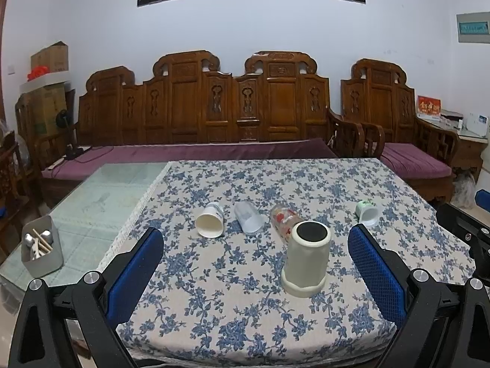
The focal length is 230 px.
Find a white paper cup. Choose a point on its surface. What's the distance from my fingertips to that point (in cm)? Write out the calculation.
Where the fingertips would meet: pixel (256, 222), depth ≈ 13.1 cm
White paper cup: pixel (210, 220), depth ≈ 53.9 cm
Forward = object depth - fingertip depth = 53.9 - 13.1 = 40.8 cm
Right of the fingertips ≈ -11.2 cm
Down from the fingertips ≈ 10.5 cm
Total distance = √(forward² + right² + down²) = √(40.8² + (-11.2)² + 10.5²) = 43.6 cm
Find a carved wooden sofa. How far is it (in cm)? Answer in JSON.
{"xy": [219, 118], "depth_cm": 163.0}
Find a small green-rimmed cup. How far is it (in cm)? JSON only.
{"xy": [367, 213], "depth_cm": 56.3}
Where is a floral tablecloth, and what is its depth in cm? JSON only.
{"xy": [242, 302], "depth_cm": 37.4}
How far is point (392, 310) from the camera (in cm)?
6.2
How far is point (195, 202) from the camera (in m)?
0.70
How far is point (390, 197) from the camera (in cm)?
69.8
